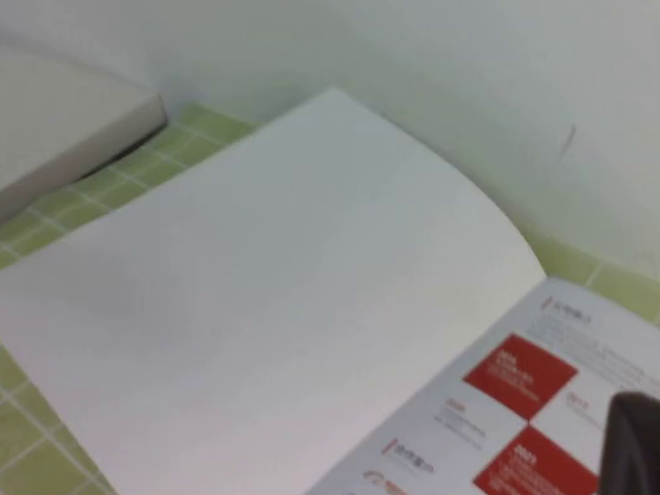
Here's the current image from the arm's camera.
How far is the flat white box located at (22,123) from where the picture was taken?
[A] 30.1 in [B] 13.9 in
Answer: A
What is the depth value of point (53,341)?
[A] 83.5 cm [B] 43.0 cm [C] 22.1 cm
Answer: B
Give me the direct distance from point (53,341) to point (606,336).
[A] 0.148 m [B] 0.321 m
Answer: B
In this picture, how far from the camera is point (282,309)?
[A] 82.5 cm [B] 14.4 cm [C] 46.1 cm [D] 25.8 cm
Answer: C
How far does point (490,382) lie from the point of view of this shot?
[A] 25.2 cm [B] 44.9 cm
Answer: B
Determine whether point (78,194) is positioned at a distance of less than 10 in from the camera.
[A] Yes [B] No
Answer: B
